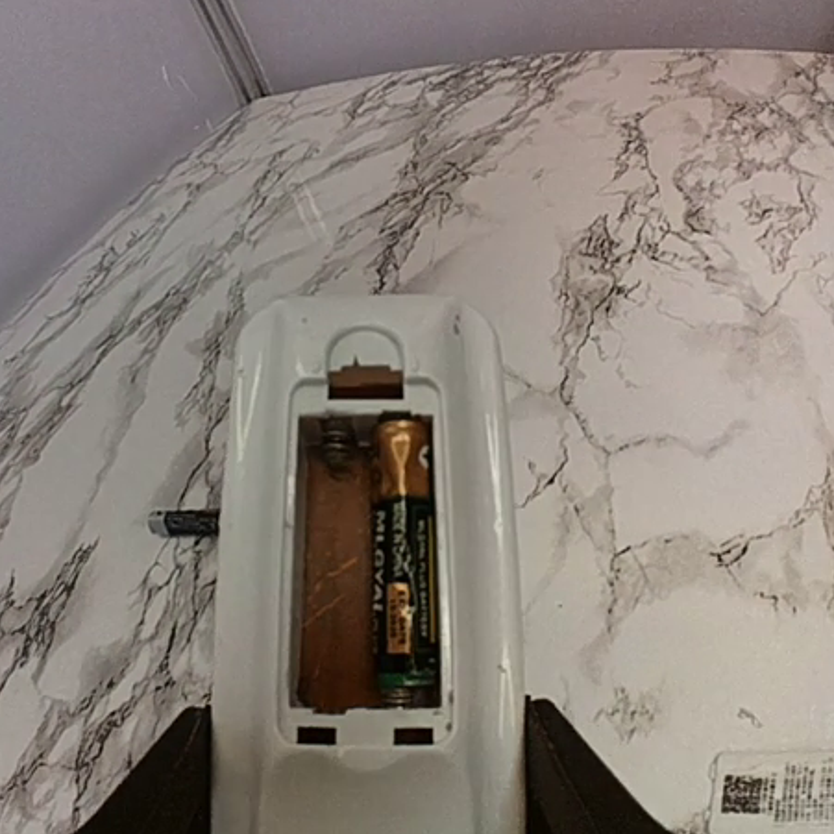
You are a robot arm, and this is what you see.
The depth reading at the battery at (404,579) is four inches.
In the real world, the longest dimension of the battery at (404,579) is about two inches.
